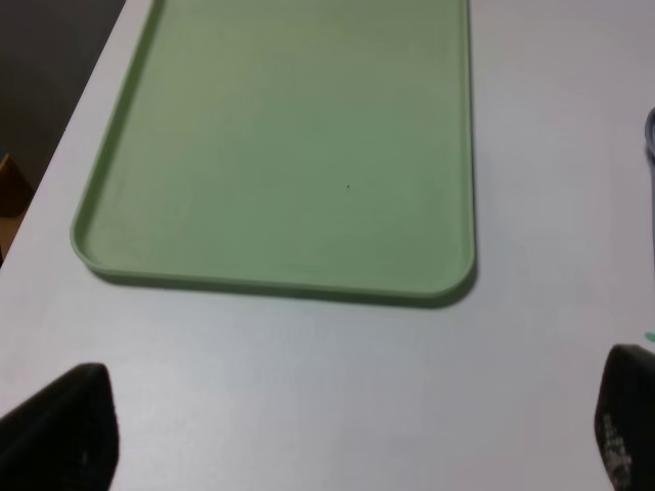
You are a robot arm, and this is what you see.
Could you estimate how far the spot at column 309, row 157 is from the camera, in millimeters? 454mm
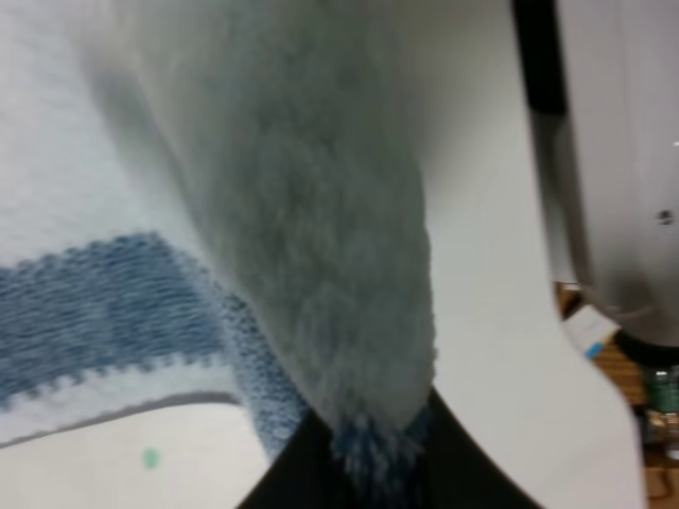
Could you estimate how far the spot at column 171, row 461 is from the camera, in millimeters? 240mm
